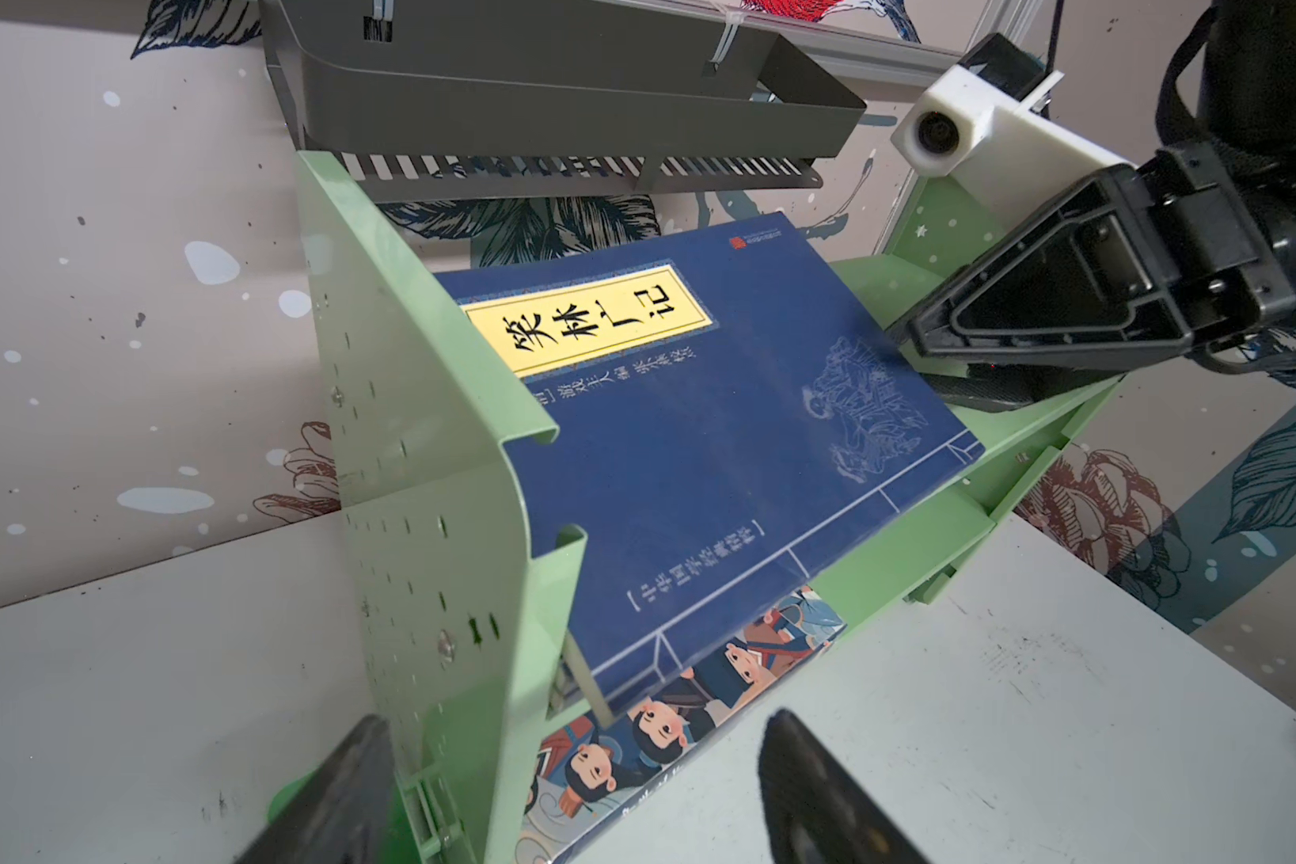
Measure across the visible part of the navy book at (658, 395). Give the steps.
True size ~ 13.5 cm
Endpoints: (561, 259), (796, 587)
Apparent size = sqrt((796 - 561)**2 + (587 - 259)**2) = 403 px
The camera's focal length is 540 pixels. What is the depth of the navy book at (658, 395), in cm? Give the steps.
Distance = focal length * true size / apparent size = 540 * 13.5 / 403 = 18.1 cm
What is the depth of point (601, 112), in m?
0.296
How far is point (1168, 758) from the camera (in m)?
0.463
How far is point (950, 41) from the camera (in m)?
0.636
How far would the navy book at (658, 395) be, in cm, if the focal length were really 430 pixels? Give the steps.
Distance = focal length * true size / apparent size = 430 * 13.5 / 403 = 14.4 cm
